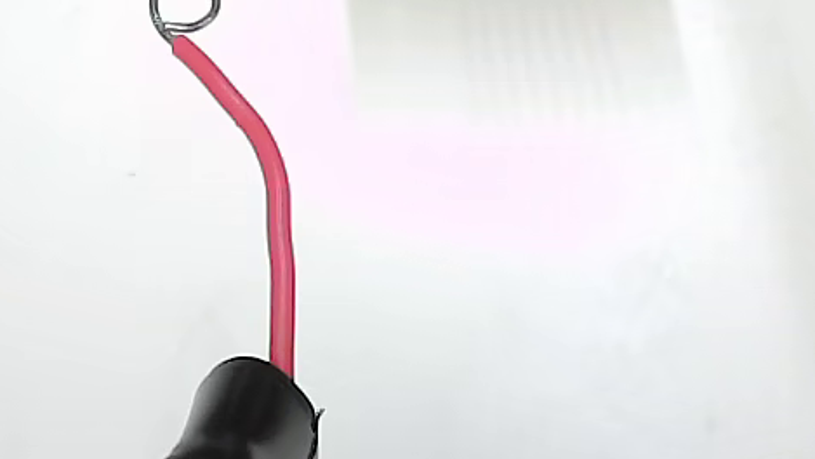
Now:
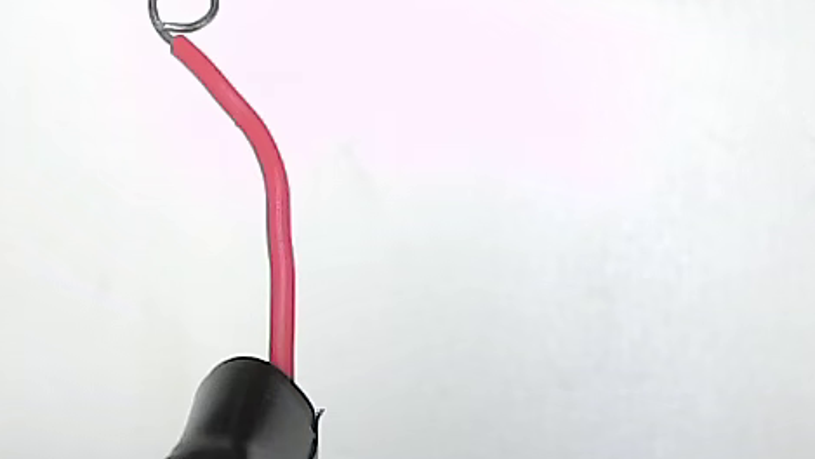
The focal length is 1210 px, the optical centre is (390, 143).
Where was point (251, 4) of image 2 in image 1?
[119, 178]
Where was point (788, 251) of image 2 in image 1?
[613, 361]
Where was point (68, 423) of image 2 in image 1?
out of view
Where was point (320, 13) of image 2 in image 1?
[180, 182]
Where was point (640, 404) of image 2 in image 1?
out of view
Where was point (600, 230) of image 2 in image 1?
[439, 359]
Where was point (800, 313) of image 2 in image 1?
[628, 416]
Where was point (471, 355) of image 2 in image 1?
out of view
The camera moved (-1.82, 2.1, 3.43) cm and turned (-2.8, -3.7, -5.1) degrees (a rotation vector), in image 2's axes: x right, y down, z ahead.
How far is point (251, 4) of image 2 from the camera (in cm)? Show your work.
In image 1: (119, 178)
Lens distortion: small
With the camera's turn undone = (119, 178) rotated by (2.8, 3.7, 5.1) degrees = (200, 98)
Shift in y = 98 - 4 = 94 px
Pixels from centre = 98 - 143 = -45 px
Depth = (focal length × move down - pixels from centre × move ahead) / shift = (1210 × 2.1 - (-45) × 3.43) / 94 = (2541 - (-154.35)) / 94 = 2695.35 / 94 = 28.7 cm
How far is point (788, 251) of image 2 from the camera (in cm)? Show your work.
In image 1: (613, 361)
Lens distortion: too large to triangulate
Depth ≈ 24.5 cm
